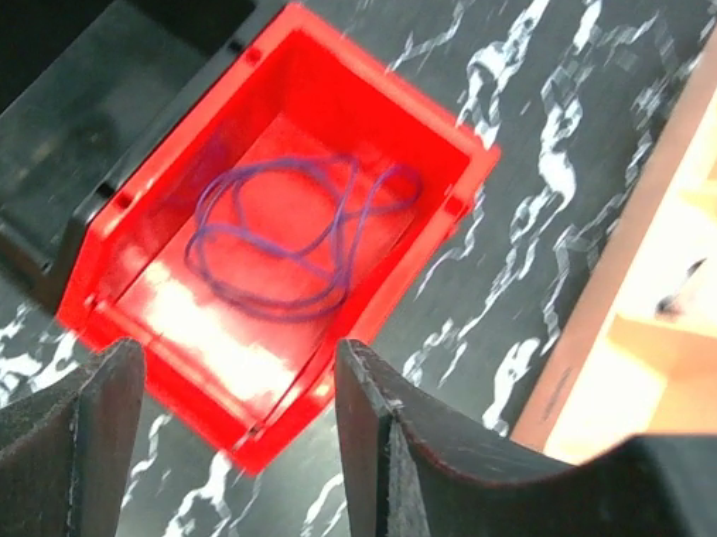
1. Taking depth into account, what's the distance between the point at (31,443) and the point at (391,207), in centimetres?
28.6 centimetres
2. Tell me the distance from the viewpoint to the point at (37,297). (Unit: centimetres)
27.1 centimetres
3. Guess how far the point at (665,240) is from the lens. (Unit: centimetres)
34.3 centimetres
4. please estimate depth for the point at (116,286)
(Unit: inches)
11.2 inches
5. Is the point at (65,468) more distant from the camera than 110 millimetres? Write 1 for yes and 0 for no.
0
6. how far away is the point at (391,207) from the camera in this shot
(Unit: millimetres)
349 millimetres
